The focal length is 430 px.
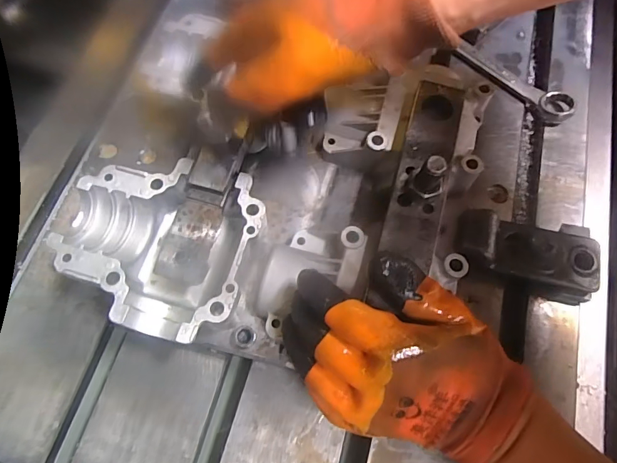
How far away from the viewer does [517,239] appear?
0.365 metres

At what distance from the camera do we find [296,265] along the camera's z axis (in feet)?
1.083

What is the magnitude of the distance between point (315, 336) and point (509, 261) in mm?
195

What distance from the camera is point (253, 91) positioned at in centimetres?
25.8

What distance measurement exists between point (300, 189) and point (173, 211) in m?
0.113

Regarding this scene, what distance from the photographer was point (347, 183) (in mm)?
387

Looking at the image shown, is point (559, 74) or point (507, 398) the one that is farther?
point (559, 74)

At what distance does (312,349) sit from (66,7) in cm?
152.0

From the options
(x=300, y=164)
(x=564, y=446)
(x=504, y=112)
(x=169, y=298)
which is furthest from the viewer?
(x=504, y=112)

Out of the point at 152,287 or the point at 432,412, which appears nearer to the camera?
the point at 432,412

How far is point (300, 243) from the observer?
34.7 centimetres

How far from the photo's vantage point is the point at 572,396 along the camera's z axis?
1.132ft

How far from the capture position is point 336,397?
25.7 centimetres

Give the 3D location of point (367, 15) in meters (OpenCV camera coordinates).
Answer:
(0.032, -0.118, 0.233)

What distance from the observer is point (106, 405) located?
1.108 ft

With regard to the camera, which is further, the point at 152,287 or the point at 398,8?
the point at 152,287

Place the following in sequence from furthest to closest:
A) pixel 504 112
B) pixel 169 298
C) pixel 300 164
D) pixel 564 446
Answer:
1. pixel 504 112
2. pixel 300 164
3. pixel 169 298
4. pixel 564 446

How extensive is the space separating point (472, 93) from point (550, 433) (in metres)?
0.281

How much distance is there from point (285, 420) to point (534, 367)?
0.700 ft

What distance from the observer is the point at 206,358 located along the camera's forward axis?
355 millimetres

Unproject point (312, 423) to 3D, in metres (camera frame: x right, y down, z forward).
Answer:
(0.003, 0.151, 0.334)

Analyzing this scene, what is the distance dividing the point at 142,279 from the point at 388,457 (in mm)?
238

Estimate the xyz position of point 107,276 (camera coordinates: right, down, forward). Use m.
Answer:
(-0.145, 0.032, 0.308)
